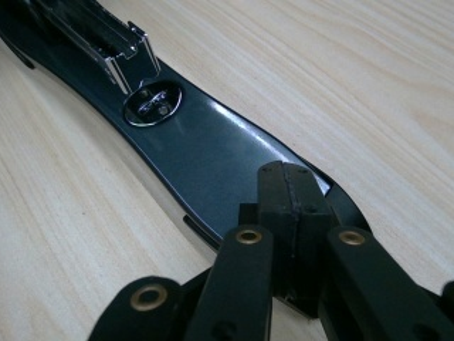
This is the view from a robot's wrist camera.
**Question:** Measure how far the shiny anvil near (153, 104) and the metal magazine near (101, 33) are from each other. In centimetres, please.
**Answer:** 3.3cm.

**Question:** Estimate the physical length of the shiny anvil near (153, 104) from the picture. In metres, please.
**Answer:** 0.027m.

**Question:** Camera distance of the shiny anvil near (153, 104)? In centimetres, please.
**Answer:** 13.5cm.

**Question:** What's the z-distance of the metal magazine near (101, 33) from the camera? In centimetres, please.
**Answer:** 12.2cm.

